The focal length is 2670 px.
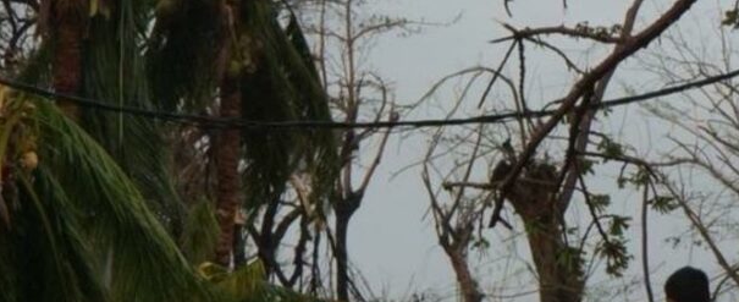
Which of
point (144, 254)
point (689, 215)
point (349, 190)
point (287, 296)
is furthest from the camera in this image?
point (349, 190)

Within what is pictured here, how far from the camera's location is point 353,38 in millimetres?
46577

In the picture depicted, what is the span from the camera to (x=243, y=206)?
110 feet

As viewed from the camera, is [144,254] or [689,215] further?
[689,215]

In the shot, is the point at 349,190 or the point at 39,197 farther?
the point at 349,190

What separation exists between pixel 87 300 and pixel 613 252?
28.2ft

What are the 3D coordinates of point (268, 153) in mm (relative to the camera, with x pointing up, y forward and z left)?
(-30, 33061, 1255)

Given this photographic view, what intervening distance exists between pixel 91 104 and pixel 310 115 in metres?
13.5

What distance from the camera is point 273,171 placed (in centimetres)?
3319

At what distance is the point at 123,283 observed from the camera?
21.7 m

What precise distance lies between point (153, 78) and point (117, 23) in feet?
14.4

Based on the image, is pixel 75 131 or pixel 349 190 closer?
pixel 75 131

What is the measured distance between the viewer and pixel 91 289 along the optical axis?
2193 centimetres

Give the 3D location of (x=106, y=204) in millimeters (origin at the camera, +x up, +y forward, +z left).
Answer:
(-444, 22046, 2168)

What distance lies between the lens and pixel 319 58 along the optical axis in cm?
4358

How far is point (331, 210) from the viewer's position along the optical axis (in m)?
40.7

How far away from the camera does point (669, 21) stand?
12835mm

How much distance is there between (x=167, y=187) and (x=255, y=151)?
5.46 m

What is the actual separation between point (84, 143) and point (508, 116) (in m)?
8.73

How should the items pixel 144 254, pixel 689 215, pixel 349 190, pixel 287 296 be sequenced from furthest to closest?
1. pixel 349 190
2. pixel 689 215
3. pixel 287 296
4. pixel 144 254

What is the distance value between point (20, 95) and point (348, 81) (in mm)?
23318

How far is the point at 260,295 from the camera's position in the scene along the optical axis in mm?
28591

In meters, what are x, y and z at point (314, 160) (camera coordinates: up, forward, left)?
(-0.12, 33.34, 0.69)
